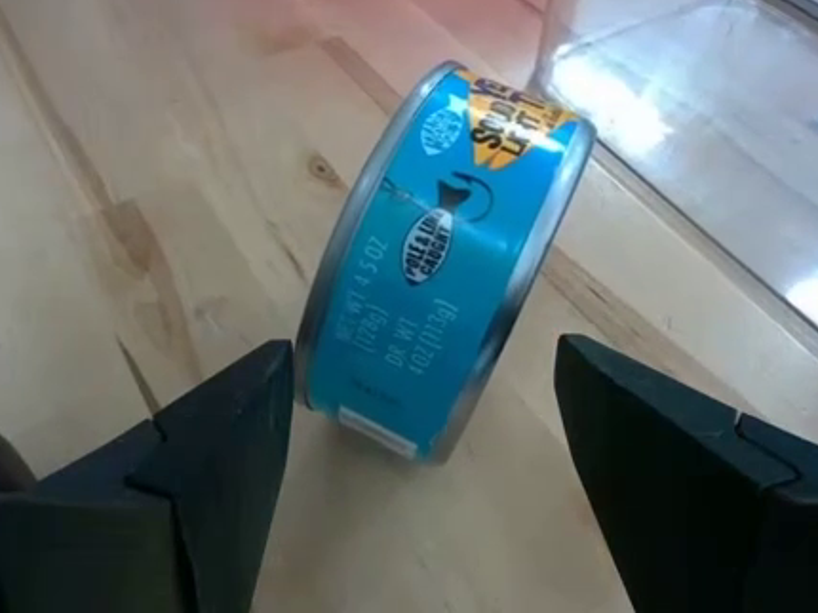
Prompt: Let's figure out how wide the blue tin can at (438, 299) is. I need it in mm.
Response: 34

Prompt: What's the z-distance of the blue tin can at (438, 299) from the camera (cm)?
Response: 10.3

